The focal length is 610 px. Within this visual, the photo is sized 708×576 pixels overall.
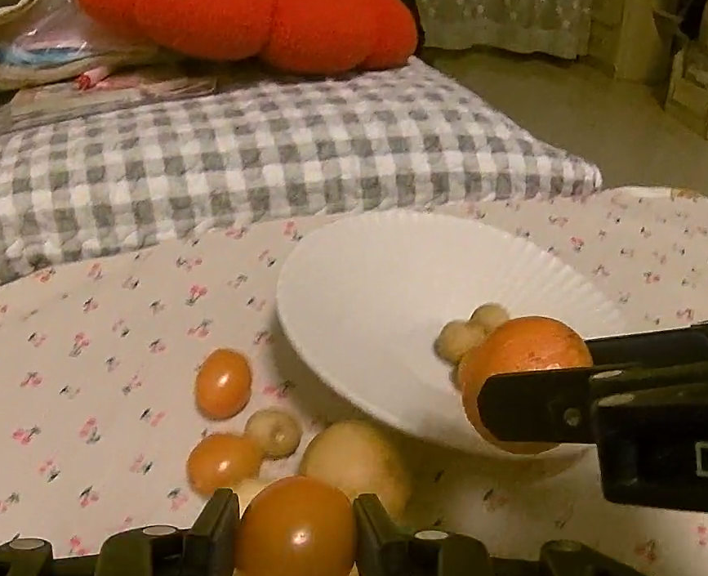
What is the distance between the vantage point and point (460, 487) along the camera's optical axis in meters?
0.288

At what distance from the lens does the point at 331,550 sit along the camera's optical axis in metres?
0.128

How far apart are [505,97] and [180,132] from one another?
162.0 cm

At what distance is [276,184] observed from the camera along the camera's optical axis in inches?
18.54

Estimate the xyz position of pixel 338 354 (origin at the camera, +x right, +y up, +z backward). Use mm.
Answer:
(-8, -33, -304)

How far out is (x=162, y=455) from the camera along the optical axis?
0.300 meters

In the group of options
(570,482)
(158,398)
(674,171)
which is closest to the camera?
(570,482)

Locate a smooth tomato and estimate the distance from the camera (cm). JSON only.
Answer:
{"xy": [294, 540], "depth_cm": 12.6}

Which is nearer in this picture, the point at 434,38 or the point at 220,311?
the point at 220,311

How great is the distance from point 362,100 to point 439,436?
14.28 inches

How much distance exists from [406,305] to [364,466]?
148mm

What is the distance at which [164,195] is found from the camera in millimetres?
448

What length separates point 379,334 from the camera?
1.155 ft

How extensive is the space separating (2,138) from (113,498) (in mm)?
392

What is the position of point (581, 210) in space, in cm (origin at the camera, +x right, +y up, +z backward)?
(20.1, 7.2, -51.3)

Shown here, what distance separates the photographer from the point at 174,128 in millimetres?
484

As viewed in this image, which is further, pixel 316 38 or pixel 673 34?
pixel 673 34

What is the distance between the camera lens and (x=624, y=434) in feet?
0.318
